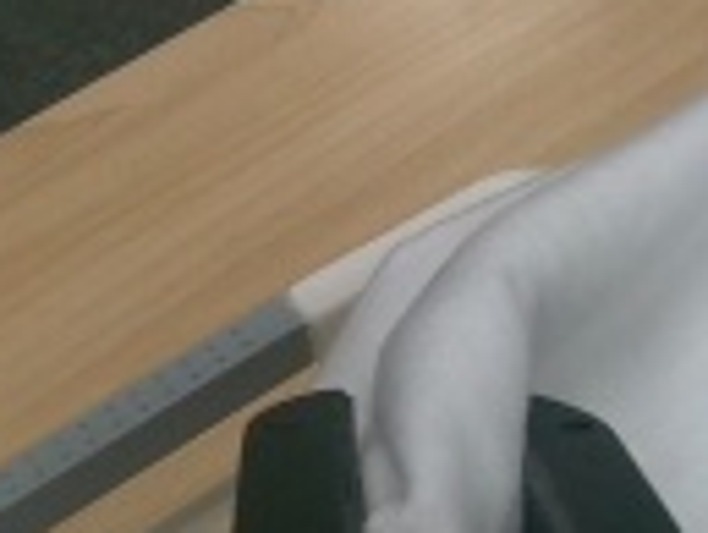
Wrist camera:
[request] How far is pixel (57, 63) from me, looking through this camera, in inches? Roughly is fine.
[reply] 52 in
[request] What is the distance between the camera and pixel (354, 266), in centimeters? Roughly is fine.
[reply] 25 cm
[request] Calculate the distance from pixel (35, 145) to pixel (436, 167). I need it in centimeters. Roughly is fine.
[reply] 13 cm
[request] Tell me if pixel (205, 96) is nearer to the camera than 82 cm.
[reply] Yes
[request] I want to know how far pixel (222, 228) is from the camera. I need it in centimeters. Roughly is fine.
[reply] 37 cm
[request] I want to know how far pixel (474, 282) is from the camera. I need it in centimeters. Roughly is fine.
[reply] 11 cm
